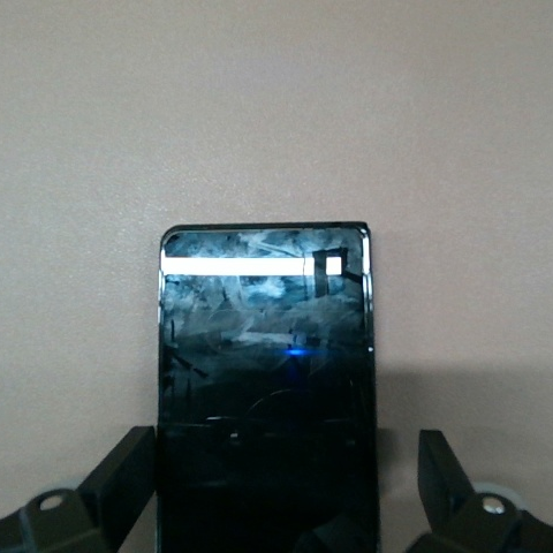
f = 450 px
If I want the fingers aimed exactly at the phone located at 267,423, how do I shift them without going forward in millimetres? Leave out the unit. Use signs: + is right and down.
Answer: [-7, -13]
